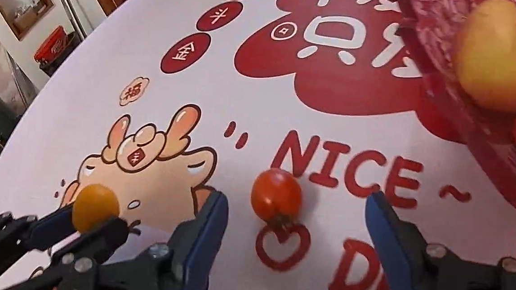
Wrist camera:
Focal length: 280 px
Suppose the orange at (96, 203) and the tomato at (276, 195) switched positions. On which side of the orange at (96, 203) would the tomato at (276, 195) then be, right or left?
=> left
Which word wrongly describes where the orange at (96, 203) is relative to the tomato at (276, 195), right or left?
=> right
